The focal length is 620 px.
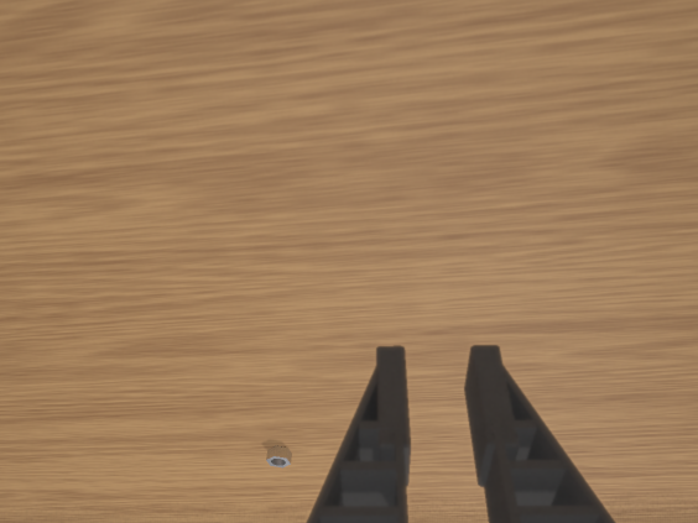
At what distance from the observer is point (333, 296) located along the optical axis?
266 mm

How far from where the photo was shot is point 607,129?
199 mm

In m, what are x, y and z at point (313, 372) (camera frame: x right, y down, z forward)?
(-0.018, 0.055, 0.308)

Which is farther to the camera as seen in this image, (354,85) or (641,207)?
(641,207)

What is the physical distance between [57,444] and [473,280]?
27.9 cm

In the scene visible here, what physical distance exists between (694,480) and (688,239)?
210 mm

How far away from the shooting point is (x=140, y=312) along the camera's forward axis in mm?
281

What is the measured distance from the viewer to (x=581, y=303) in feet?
0.855

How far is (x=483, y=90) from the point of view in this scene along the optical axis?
0.192 m

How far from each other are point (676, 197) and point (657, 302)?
2.28 inches

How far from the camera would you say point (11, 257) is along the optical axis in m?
0.259

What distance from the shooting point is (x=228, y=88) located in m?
0.196

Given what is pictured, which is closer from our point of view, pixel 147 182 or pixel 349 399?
pixel 147 182

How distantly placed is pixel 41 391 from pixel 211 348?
109 mm

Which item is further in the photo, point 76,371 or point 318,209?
point 76,371

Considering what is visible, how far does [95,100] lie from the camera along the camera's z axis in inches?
7.96

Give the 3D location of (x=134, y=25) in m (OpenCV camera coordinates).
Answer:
(-0.064, -0.070, 0.183)
